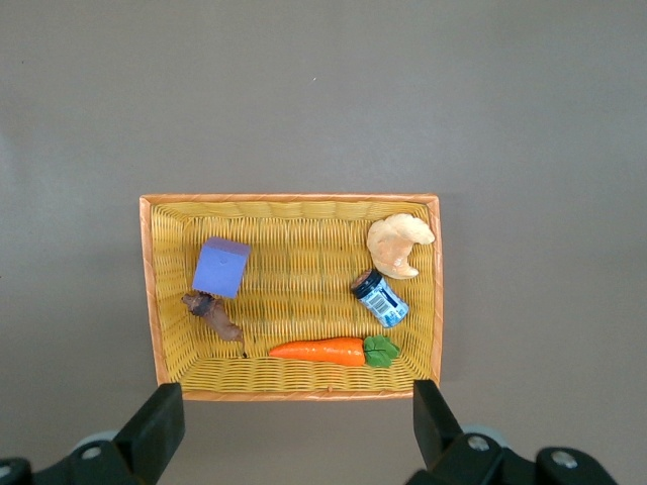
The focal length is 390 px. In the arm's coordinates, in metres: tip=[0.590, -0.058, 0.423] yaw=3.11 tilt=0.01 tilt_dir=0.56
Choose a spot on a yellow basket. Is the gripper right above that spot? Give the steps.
Yellow basket: at (306, 237)
Going straight down, the gripper lands at: (317, 250)
Gap right in the image ≈ -0.016 m
Gap up in the image ≈ 0.020 m
Image right, in the arm's axes = (cos(yaw), sin(yaw)) = (cos(3.11), sin(3.11)) = (-1.000, 0.032)
Image up, in the arm's axes = (-sin(yaw), cos(yaw)) = (-0.032, -1.000)
Move = gap right · image right + gap up · image up = -0.016 · (-1.000, 0.032) + 0.020 · (-0.032, -1.000) = (0.015, -0.021) m
New position = tip + move = (0.590, -0.058) + (0.015, -0.021) = (0.605, -0.079) m
Length of the move = √(0.015² + (-0.021)²) = 0.026 m
Lined up (within 0.02 m)? 0.026 ≥ 0.02, so no
